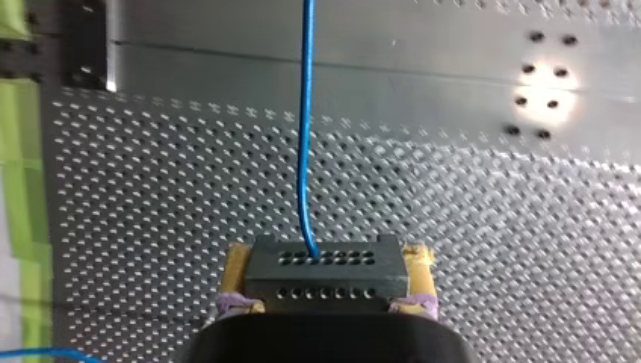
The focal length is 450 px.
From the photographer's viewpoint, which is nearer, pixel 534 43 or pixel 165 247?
pixel 534 43

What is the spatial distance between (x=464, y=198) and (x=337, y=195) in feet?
0.45

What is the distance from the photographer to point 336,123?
475 mm

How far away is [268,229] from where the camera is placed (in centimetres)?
51.7

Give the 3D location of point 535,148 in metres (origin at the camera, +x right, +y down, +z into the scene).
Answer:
(0.218, -0.046, 0.466)

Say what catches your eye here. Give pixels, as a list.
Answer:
- black connector (318, 276)

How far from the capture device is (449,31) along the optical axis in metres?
0.44

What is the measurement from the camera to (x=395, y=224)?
504mm

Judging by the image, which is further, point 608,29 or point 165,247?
point 165,247

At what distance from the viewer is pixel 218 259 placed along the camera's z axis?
535 millimetres

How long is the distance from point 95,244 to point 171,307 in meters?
0.12

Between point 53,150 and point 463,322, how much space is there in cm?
50.7

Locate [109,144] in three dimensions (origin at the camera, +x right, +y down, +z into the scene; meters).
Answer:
(-0.234, -0.055, 0.503)

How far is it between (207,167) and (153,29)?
0.15 metres

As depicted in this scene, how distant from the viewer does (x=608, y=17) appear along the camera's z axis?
0.42 meters

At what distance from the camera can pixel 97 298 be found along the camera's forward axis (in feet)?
1.85

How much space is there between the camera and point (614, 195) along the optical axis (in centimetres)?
47.5
